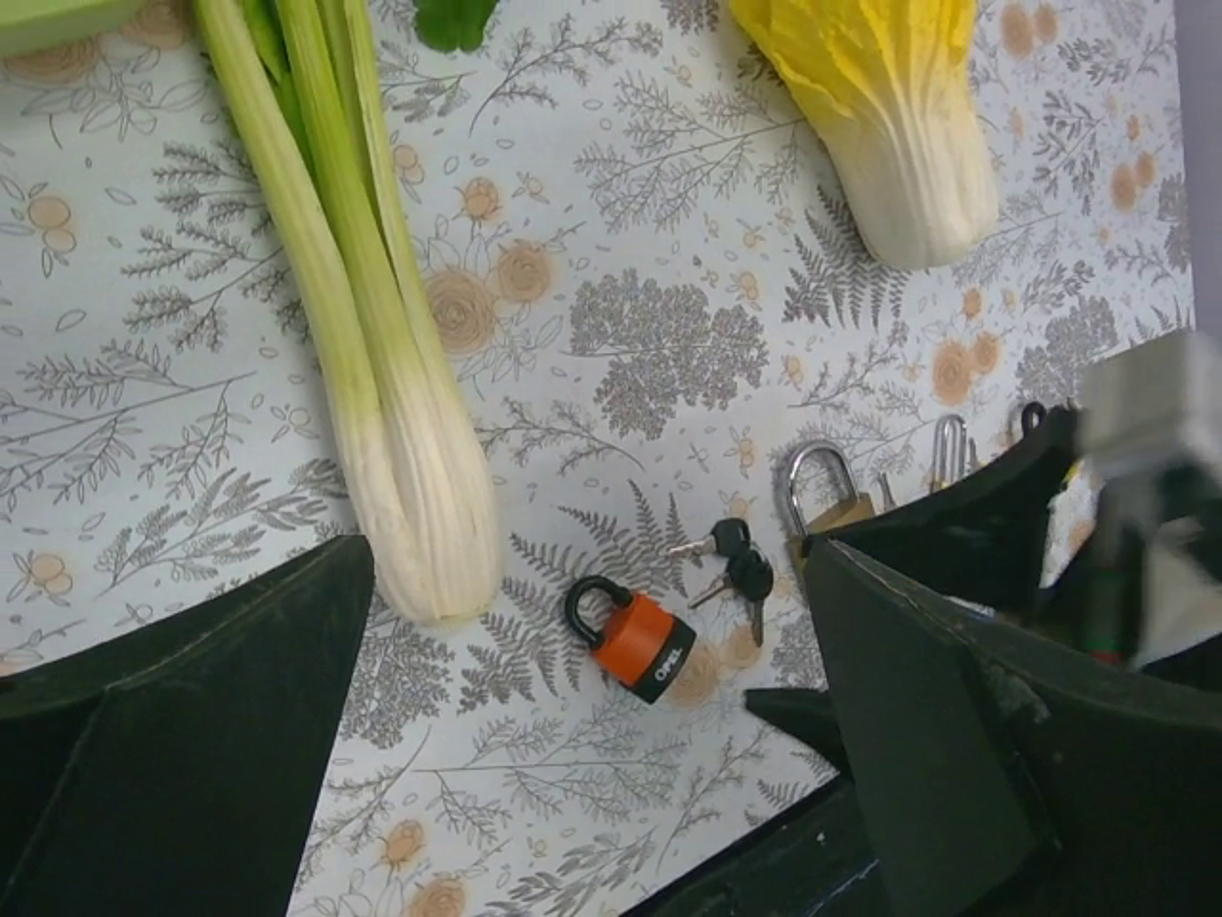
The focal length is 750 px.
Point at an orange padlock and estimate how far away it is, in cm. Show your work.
Location: (642, 644)
Edge pixels: (568, 593), (679, 672)
Apparent size = √((679 - 568)² + (672 - 593)²) = 136 px
True size ≈ 7.2 cm
Distance from the camera = focal length × true size / apparent size = 750 × 7.2 / 136 = 39.7 cm
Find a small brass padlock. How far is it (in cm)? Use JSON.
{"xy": [860, 501], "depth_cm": 47.1}
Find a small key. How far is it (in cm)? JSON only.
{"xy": [728, 539], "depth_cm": 43.0}
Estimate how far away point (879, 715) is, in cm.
11.4
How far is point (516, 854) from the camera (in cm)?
37.7
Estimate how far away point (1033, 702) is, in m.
0.075
